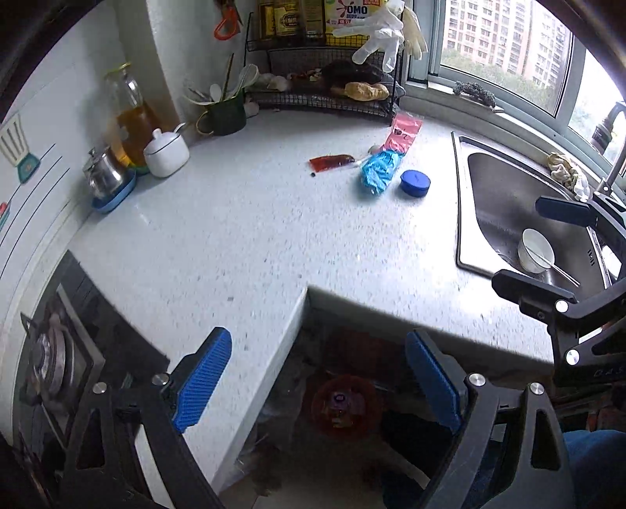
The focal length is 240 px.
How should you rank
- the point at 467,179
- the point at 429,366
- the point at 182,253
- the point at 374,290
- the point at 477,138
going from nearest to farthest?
the point at 429,366
the point at 374,290
the point at 182,253
the point at 467,179
the point at 477,138

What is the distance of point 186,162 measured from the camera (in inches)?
15.90

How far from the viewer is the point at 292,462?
2.245ft

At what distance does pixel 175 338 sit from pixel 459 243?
346 mm

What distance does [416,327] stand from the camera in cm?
21.5

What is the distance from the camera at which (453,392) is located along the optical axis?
0.064 meters

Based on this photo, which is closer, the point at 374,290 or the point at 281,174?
the point at 374,290

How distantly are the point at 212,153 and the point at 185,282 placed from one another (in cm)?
29.5

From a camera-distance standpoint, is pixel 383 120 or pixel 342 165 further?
pixel 383 120

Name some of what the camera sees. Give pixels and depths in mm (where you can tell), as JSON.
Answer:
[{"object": "steel sink", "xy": [489, 188], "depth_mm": 456}, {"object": "blue cap", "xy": [415, 183], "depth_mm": 296}, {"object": "white counter", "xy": [243, 235], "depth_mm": 283}, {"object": "crumpled blue wrapper", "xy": [380, 170], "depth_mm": 315}, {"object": "gas stove", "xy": [51, 352]}, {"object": "pink plastic bag", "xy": [405, 131], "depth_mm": 349}]

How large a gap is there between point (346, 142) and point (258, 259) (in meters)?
0.285

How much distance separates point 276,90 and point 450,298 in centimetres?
56.6

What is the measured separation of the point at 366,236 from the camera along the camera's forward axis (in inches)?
10.73

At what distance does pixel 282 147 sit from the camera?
0.399 meters

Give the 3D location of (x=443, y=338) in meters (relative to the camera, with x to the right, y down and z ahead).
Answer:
(0.128, 0.076, 0.209)

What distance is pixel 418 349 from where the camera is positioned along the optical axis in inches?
3.72

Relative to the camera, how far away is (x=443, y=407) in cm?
6.6

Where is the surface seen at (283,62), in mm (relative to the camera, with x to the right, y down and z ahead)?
(-91, -565, 492)
